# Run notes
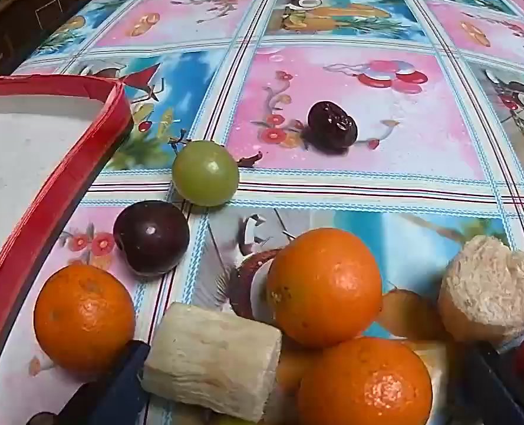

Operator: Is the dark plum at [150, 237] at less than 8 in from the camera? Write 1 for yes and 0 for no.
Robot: 1
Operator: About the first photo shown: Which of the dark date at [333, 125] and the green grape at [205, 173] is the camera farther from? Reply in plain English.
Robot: The dark date, by depth.
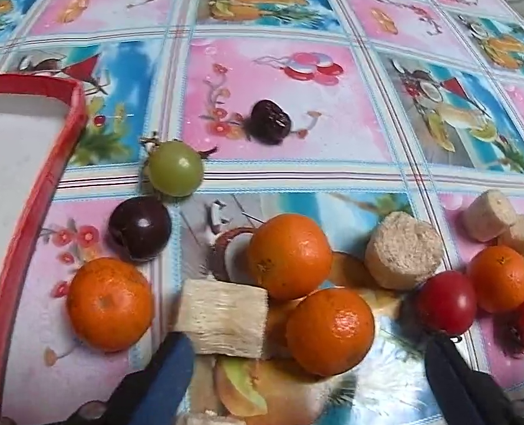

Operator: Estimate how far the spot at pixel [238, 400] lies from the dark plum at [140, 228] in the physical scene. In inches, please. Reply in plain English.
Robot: roughly 3.1 in
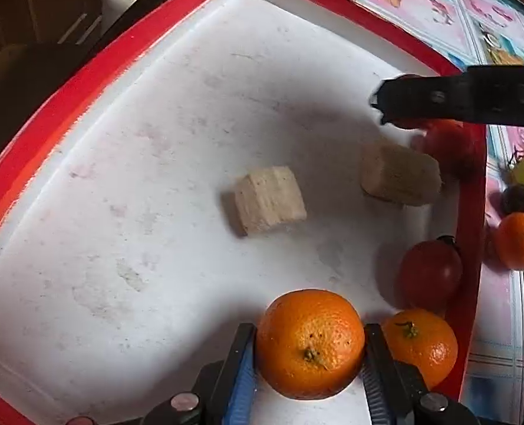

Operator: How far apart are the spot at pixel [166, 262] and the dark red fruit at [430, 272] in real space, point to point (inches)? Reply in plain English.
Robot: 4.4 in
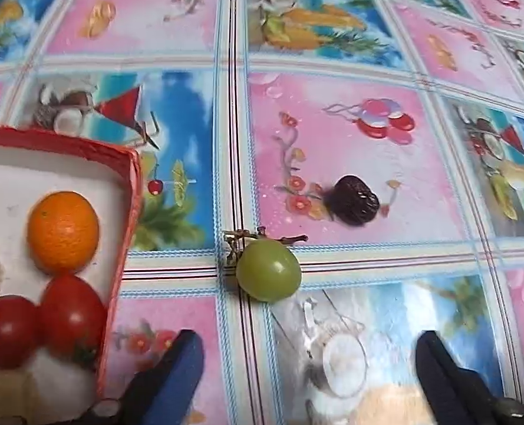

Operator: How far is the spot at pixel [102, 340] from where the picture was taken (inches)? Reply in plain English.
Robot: I'd estimate 4.7 in.
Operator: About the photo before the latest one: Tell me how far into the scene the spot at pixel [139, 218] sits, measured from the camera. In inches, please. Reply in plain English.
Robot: About 5.8 in from the camera.
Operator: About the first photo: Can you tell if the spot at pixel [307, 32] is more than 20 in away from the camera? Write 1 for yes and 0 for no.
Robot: 0
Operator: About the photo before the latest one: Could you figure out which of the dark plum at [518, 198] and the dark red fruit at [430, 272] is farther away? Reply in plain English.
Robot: The dark plum lies farther out.
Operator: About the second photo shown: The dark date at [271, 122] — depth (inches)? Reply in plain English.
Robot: 7.6 in, roughly.
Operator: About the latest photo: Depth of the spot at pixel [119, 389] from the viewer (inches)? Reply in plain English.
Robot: The depth is 5.3 in.
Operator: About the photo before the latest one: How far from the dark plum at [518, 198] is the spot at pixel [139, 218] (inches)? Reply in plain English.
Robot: Just about 8.8 in.
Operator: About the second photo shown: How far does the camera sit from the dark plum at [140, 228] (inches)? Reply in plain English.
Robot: Somewhere near 5.7 in.
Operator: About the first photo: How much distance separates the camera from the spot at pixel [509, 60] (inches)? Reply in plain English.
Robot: It's roughly 8.7 in from the lens.
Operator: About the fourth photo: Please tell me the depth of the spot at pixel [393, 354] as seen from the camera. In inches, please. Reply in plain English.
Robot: Approximately 6.1 in.
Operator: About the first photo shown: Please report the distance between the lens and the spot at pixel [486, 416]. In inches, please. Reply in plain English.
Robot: Somewhere near 3.0 in.
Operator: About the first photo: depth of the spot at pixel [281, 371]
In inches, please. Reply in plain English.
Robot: It's roughly 4.2 in from the lens.
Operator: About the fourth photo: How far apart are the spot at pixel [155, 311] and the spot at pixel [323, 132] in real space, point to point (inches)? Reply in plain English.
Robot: I'd say 5.4 in.
